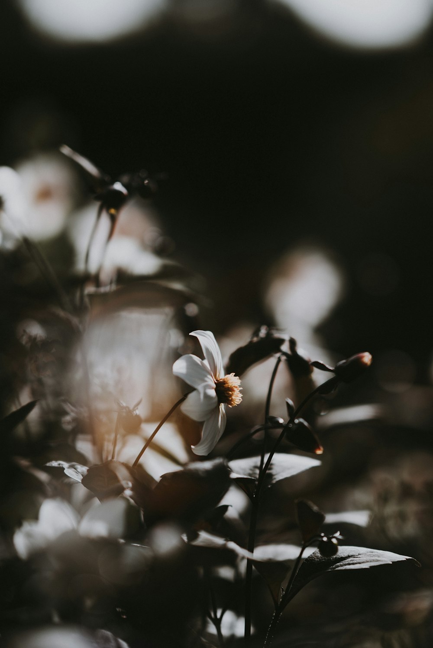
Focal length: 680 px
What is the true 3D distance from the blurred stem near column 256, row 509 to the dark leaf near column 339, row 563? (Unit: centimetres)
5.4 centimetres.
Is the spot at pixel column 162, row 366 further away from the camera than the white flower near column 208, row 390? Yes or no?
Yes.
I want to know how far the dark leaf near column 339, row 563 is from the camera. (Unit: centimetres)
37.2 centimetres.
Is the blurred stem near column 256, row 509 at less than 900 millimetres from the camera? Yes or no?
Yes.
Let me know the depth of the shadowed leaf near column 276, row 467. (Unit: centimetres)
40.0 centimetres.
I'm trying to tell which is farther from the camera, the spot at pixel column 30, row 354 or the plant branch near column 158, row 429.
The spot at pixel column 30, row 354.
